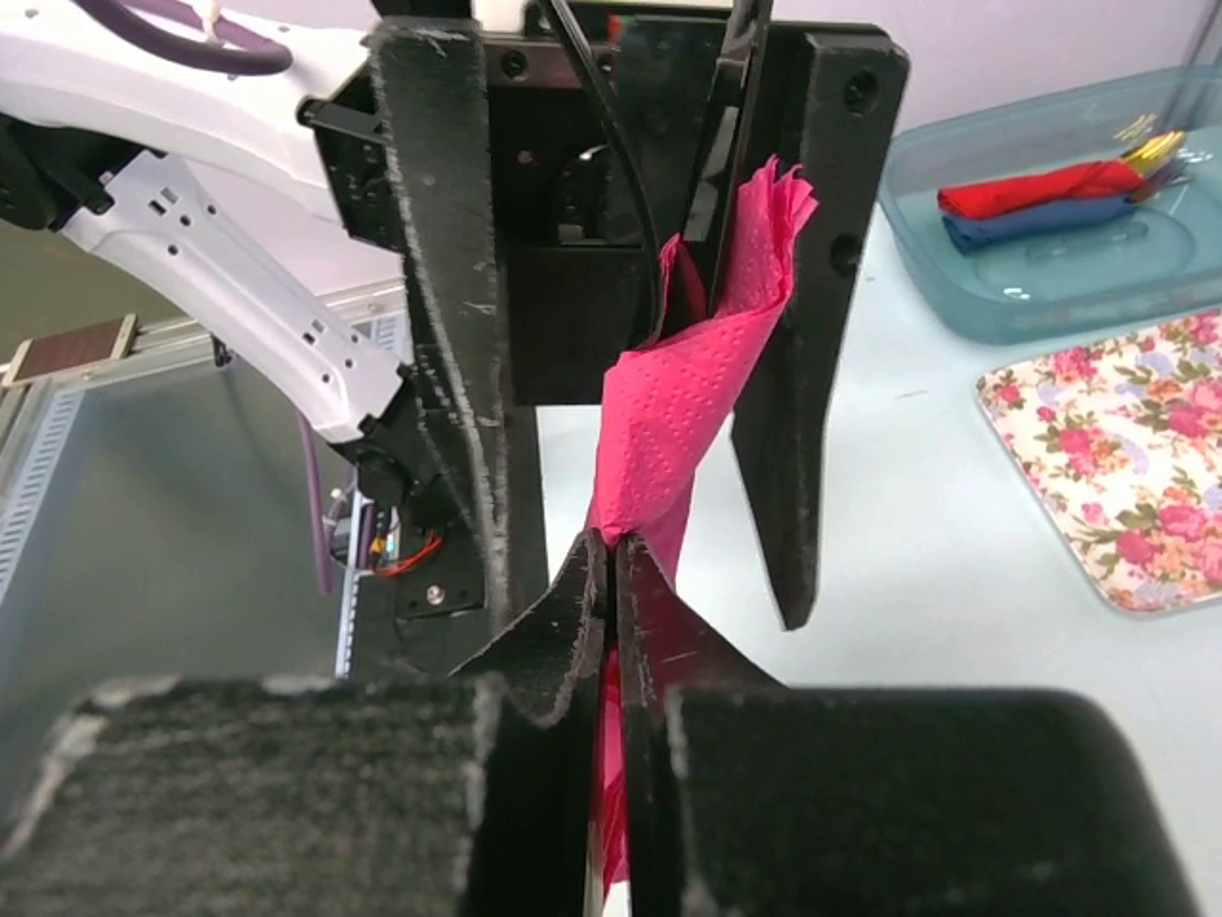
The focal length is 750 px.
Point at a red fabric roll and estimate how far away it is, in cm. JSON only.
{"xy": [1093, 180], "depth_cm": 66.5}
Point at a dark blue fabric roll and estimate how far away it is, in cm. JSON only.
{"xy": [1062, 214], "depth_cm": 66.4}
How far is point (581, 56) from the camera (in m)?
0.156
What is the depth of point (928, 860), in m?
0.029
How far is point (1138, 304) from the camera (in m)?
0.590
